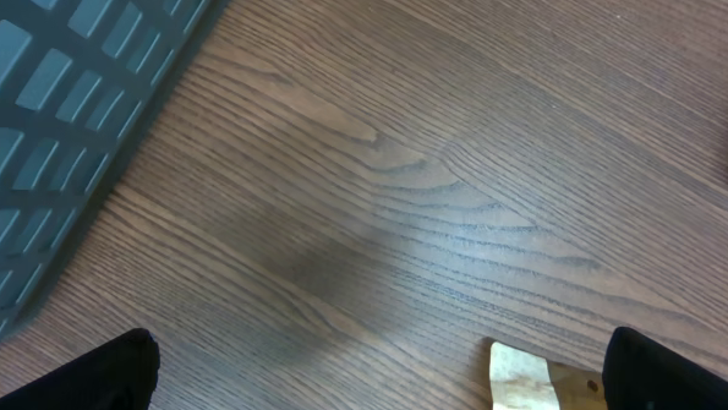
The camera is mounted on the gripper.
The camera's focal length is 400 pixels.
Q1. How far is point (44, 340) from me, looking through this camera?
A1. around 27.4 centimetres

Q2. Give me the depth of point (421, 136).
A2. around 28.8 centimetres

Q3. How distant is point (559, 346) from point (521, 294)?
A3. around 4.7 centimetres

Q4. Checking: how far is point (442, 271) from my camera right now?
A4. around 28.2 centimetres

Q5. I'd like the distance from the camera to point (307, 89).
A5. around 28.8 centimetres

